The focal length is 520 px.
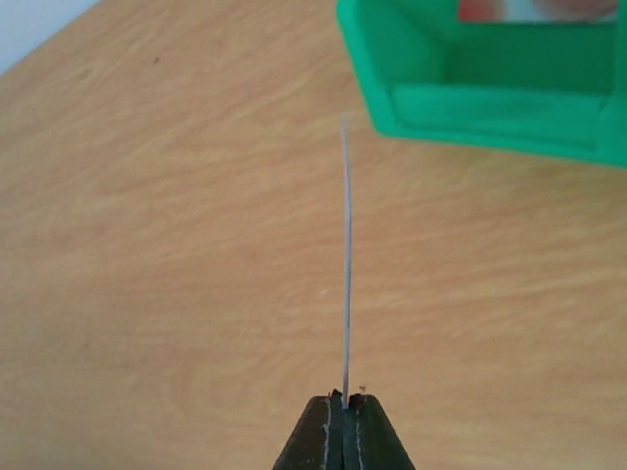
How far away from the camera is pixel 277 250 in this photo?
33.2 centimetres

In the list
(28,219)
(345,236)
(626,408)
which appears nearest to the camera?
(626,408)

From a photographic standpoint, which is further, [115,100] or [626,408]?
[115,100]

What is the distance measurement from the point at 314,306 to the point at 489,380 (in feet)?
0.361

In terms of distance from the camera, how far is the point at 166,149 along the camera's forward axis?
416 mm

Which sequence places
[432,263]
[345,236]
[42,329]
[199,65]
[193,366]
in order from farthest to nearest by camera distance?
[42,329] > [199,65] > [193,366] > [345,236] > [432,263]

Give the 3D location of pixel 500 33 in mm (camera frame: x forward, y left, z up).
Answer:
(250, -92, 99)

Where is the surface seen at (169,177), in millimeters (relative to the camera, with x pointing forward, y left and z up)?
(410, 112, 45)

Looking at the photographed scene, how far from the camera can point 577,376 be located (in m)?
0.216

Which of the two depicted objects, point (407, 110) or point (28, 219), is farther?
point (28, 219)

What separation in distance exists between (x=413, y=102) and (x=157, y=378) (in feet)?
0.937

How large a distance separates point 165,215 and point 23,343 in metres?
0.256

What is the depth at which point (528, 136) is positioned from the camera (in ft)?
0.675

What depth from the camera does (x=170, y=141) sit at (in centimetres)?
41.3

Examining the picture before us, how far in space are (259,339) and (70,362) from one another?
0.240 meters

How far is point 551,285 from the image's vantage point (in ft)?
0.743

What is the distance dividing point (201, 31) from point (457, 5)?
0.217 m

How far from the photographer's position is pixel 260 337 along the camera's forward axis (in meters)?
0.335

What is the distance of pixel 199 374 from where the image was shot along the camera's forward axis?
1.204 ft

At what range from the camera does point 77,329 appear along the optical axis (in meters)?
0.476

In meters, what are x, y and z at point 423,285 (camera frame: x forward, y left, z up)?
(0.266, -0.057, -0.026)

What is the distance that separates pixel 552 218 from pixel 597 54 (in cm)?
7.4
